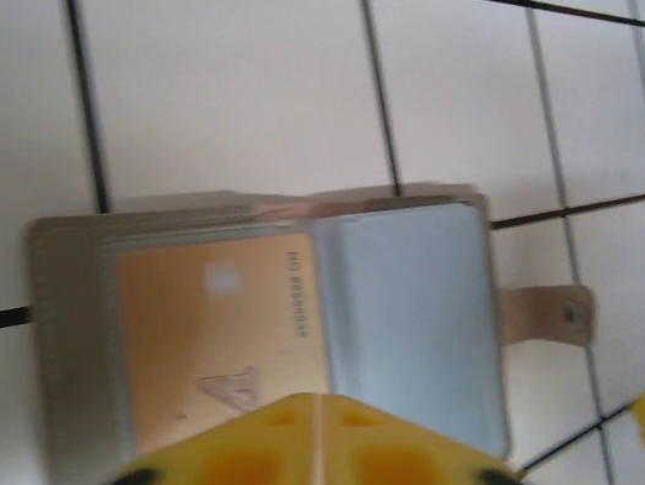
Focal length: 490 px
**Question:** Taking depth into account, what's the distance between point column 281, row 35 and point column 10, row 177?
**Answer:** 9.1 cm

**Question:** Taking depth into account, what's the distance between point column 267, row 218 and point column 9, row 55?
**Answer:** 7.8 cm

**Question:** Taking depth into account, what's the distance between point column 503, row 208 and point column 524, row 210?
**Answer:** 1.4 cm

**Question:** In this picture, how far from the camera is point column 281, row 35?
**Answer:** 15.8 cm

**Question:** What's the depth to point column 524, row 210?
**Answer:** 21.5 cm

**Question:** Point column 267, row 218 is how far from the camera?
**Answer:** 14.6 cm

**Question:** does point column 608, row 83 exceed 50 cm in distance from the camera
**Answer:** No

